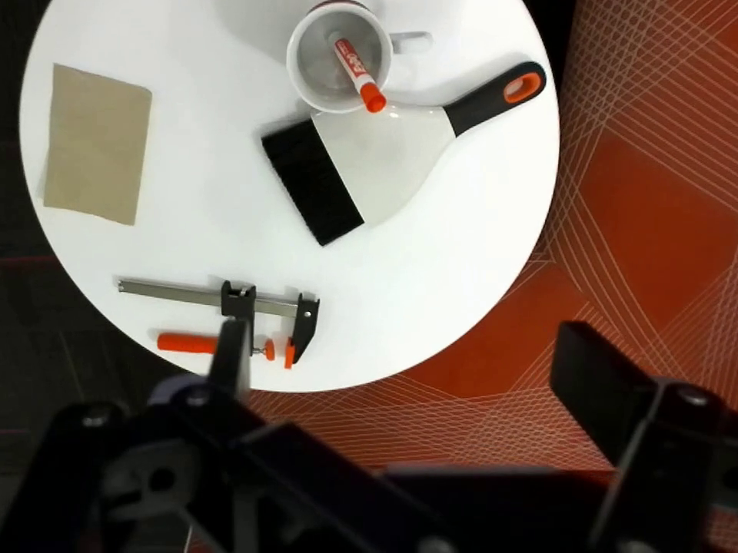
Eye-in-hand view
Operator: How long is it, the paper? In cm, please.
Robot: About 15.6 cm.
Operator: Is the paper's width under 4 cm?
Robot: Nope.
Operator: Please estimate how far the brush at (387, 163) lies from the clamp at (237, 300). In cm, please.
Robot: About 24.4 cm.
